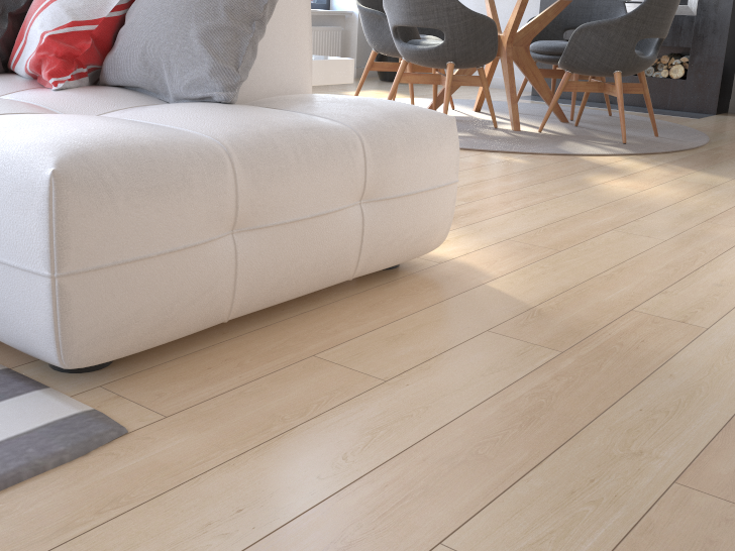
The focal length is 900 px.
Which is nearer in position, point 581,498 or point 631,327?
point 581,498

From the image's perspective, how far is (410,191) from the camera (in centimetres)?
218

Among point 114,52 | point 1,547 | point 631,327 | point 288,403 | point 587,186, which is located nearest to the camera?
point 1,547

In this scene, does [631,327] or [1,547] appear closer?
[1,547]

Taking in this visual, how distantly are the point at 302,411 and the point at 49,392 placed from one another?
0.44 metres

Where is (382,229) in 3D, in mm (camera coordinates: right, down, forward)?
(35, -110, 2138)

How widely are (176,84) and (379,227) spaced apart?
1.96 feet

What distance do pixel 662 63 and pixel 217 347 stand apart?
5816mm

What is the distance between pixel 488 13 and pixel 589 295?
3.83 meters

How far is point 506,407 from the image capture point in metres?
1.60

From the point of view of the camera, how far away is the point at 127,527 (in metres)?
1.18

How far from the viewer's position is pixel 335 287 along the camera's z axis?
221cm

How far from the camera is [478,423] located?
153 centimetres

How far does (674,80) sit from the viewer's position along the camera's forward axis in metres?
6.70

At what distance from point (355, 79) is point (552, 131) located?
3385mm

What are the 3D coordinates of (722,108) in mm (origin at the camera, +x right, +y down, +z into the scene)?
(2637, -1243, 6672)

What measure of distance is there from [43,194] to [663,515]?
1.05 metres

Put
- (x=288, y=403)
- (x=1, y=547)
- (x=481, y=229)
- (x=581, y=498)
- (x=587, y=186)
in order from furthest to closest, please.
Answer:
(x=587, y=186) > (x=481, y=229) > (x=288, y=403) > (x=581, y=498) > (x=1, y=547)

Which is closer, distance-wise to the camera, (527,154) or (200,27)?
(200,27)

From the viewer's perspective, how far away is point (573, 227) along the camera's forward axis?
2944 millimetres

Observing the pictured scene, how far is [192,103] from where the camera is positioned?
203 centimetres

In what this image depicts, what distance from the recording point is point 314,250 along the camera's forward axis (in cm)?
195

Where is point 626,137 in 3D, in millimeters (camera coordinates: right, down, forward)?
(1465, -781, 5075)
